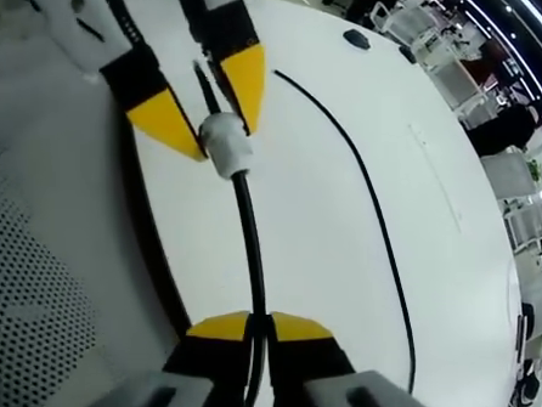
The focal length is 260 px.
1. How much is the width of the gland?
Around 0.7 in, I'd say.
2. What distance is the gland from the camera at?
4.2 in, roughly.
